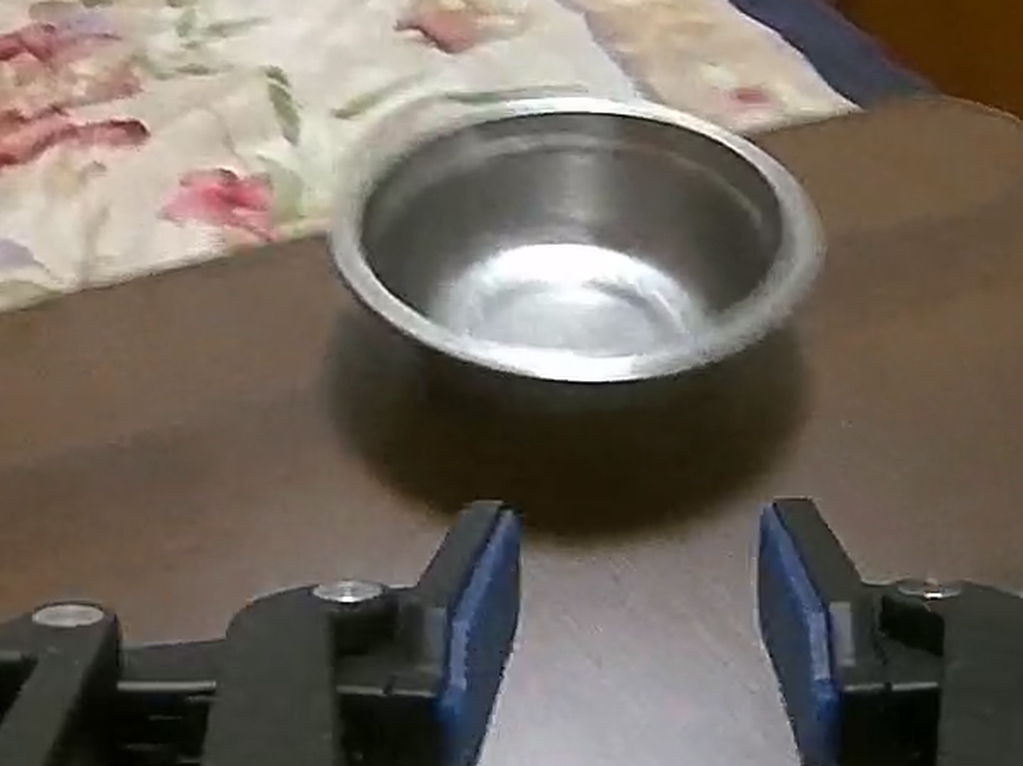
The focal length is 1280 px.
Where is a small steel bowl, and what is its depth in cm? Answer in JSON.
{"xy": [546, 236], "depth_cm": 39.1}
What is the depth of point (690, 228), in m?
0.385
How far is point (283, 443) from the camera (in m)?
0.324
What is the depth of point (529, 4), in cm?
122.8
